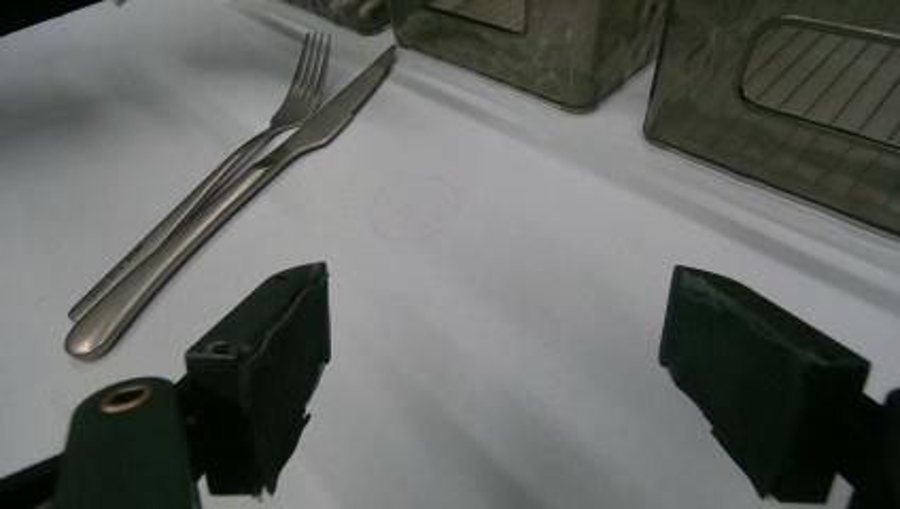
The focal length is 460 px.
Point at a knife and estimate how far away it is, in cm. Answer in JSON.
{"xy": [94, 334], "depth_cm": 17.5}
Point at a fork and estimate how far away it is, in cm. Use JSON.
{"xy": [298, 107], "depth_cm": 25.9}
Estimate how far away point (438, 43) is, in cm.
26.5
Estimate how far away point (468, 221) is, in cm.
18.9
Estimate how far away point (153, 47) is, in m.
0.353
